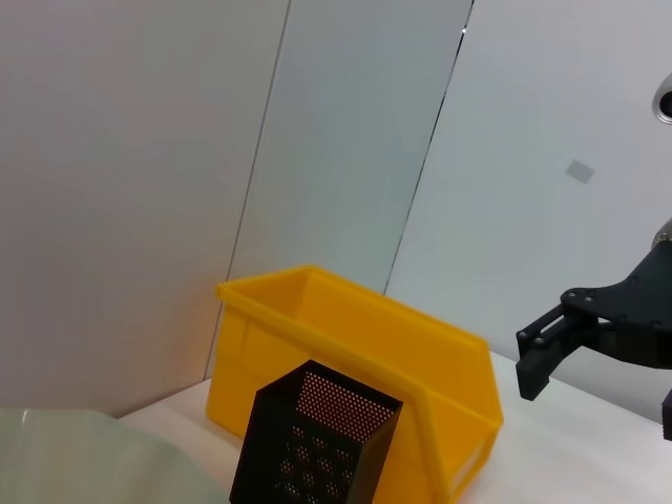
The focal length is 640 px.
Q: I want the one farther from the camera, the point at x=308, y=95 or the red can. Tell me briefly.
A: I can't find the red can in this picture.
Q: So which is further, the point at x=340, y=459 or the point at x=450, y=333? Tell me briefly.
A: The point at x=450, y=333 is more distant.
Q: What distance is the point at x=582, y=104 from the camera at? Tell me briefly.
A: The camera is 0.810 meters from the point at x=582, y=104.
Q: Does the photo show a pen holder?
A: yep
